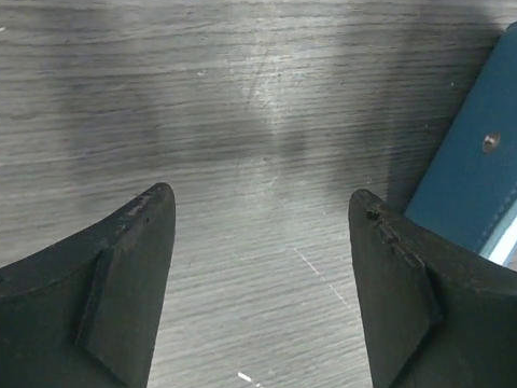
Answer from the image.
### Tell me how far into the scene the blue leather at <475, 189> sits, measured from the camera. Measure in centimetres. Return JSON.
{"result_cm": 17}

### Right or left: which way to slide the gripper toward the blue leather at <475, 189>? Return JSON.
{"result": "right"}

